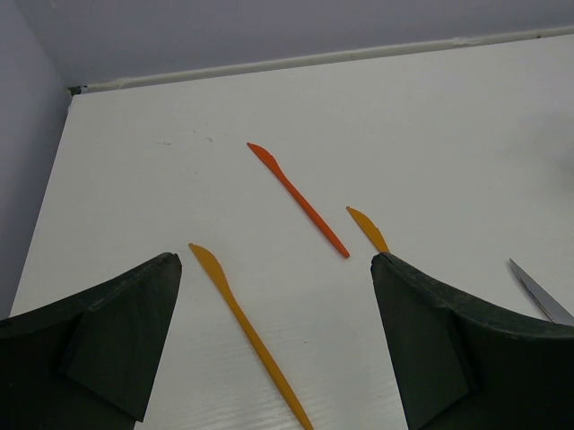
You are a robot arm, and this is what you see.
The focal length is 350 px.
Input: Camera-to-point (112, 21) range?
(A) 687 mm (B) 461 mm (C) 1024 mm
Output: (B) 461 mm
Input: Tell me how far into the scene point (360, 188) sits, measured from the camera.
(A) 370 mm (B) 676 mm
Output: (A) 370 mm
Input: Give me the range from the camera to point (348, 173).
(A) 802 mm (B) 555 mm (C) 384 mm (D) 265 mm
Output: (C) 384 mm
